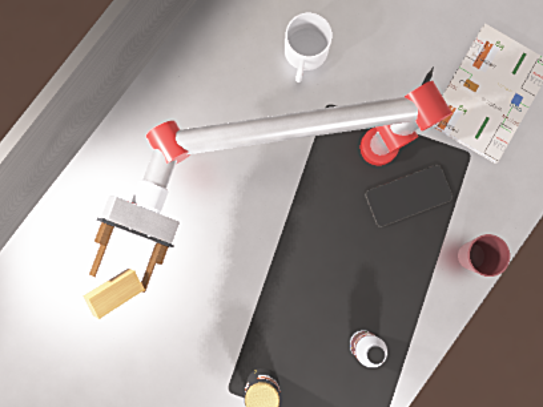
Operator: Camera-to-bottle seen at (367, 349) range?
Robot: 3.7 feet
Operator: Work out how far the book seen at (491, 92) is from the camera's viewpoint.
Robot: 4.2 feet
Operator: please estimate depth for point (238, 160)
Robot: 4.2 feet
